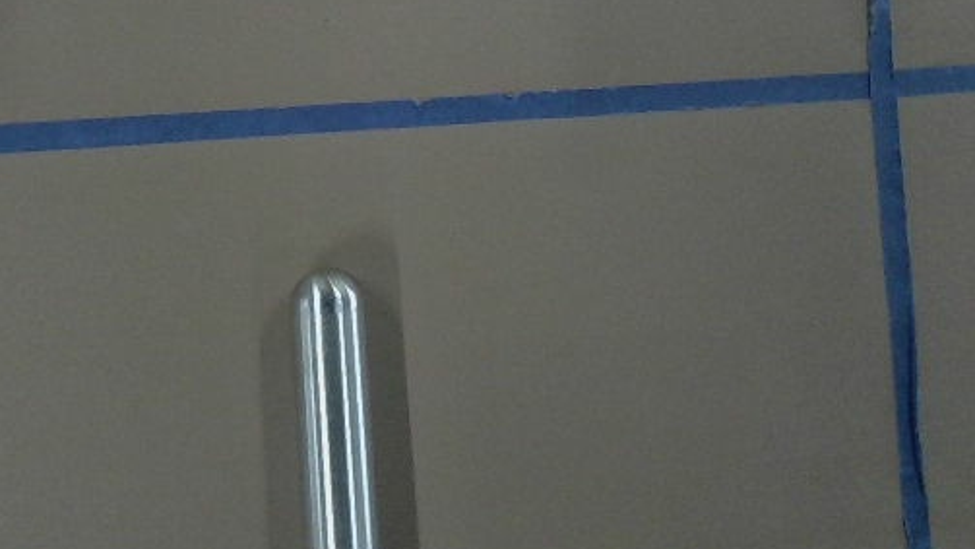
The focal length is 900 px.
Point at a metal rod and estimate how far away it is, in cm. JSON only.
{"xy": [328, 297], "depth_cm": 28.4}
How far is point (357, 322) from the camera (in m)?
0.28
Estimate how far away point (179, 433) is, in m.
0.29
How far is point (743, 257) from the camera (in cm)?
31.1
